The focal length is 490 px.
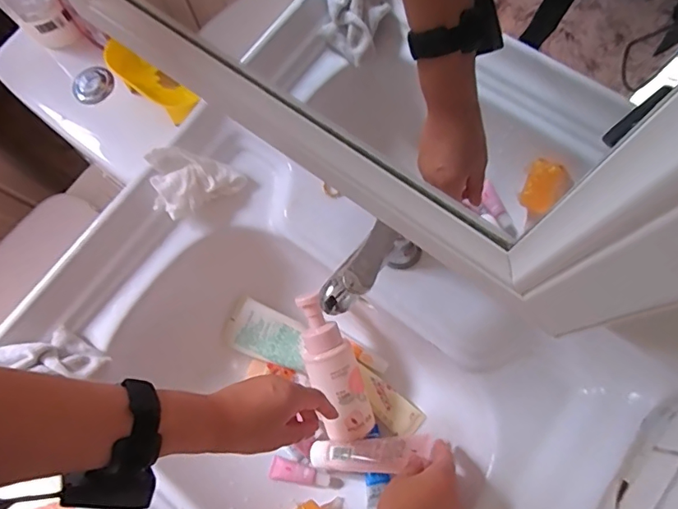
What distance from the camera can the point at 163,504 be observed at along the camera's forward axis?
19.72 inches

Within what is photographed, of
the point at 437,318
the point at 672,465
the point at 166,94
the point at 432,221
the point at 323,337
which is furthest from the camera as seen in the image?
the point at 166,94

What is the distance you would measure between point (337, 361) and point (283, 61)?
39.5 cm

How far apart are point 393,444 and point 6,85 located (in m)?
0.744

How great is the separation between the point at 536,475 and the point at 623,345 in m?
0.162

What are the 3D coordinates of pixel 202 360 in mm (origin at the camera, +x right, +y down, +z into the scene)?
(-178, 139, 635)

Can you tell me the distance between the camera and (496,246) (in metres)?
0.219

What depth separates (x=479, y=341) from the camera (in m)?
0.513

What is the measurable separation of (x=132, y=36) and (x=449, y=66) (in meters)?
0.300

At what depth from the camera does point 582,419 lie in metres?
0.501

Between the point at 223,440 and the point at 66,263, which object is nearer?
the point at 223,440

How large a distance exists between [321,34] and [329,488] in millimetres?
588

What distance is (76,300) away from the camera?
566 mm

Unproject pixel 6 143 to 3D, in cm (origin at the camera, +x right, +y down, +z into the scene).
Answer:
(-105.1, -35.1, 154.2)

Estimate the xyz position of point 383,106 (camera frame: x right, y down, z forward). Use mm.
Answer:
(63, -212, 698)

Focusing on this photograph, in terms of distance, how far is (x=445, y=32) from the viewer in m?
0.448

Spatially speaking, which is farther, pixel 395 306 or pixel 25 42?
pixel 25 42

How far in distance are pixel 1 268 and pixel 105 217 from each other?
1.863ft

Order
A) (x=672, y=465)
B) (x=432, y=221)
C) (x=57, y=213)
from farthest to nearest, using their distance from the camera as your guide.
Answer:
1. (x=57, y=213)
2. (x=672, y=465)
3. (x=432, y=221)

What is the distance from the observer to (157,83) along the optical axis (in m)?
0.642

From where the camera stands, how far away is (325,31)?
0.653 meters

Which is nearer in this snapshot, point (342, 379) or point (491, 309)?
point (491, 309)

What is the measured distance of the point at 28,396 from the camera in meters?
0.317
